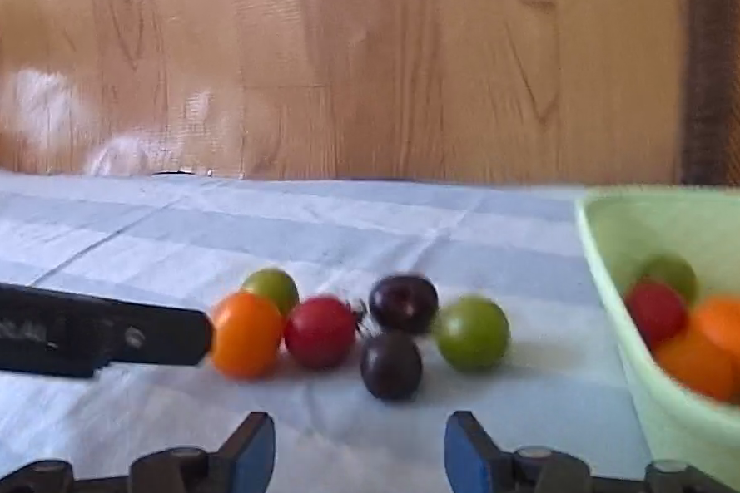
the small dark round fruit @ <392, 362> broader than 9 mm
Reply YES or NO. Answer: YES
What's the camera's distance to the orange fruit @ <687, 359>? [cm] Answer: Roughly 17.5 cm from the viewpoint.
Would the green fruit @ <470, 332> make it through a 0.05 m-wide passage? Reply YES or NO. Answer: YES
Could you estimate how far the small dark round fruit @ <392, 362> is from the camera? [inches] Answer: The small dark round fruit @ <392, 362> sits about 8.5 in away.
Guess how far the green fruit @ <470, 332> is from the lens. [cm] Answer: That's 22.6 cm.
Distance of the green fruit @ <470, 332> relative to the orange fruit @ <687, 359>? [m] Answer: It comes to 0.080 m.
